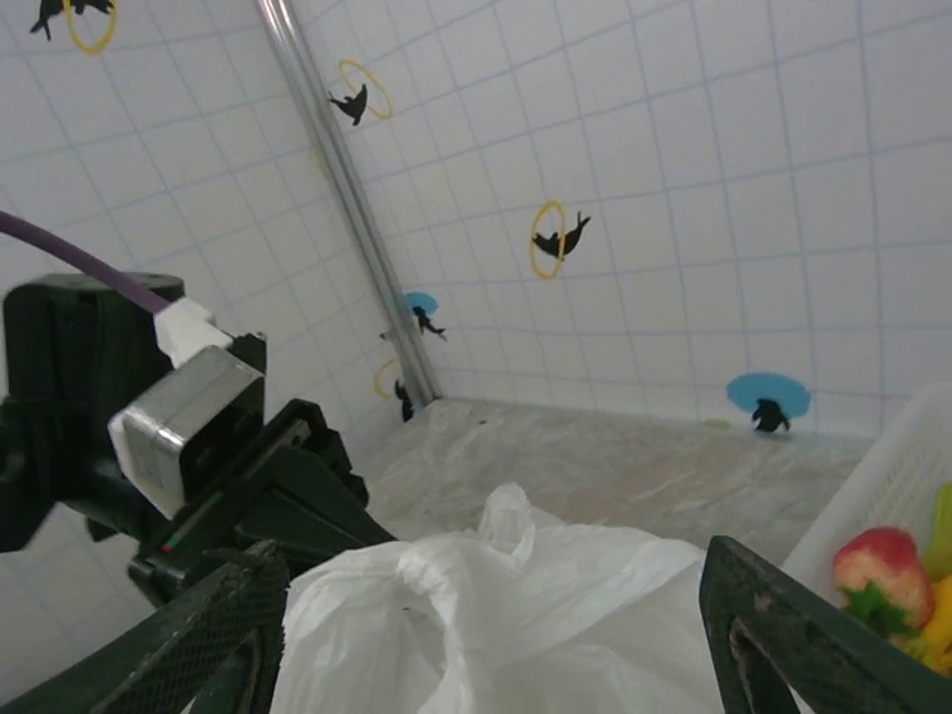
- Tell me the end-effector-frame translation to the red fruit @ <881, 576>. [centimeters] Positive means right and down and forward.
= (22.1, 18.0, 17.0)
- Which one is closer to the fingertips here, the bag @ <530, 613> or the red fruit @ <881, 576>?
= bag
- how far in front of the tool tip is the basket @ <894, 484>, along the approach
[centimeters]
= 25.9
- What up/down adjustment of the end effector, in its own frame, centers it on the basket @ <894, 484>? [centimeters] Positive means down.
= 18.4
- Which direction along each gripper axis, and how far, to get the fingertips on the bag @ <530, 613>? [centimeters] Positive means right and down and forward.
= (1.4, 9.3, 7.0)
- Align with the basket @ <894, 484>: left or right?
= right
